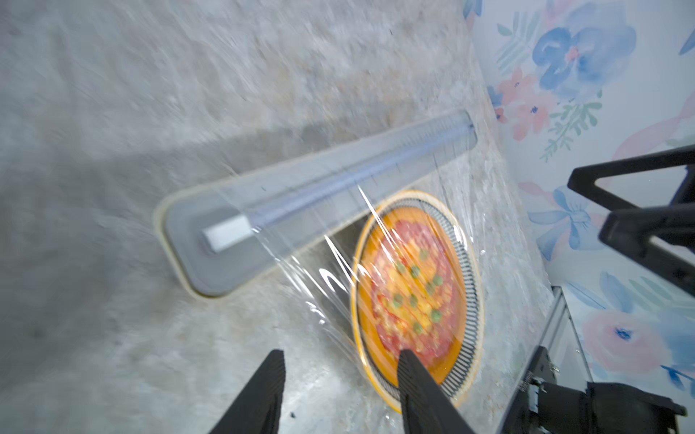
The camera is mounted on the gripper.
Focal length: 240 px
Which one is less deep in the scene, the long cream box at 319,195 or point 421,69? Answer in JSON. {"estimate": "long cream box at 319,195"}
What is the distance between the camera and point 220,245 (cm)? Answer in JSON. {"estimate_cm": 11.6}
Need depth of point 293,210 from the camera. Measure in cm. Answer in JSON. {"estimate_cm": 14.4}
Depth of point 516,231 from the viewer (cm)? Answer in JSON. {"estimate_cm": 49.9}
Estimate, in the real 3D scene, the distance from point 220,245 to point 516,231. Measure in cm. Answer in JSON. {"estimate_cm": 56.6}
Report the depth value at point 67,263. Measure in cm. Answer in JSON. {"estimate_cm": 12.9}
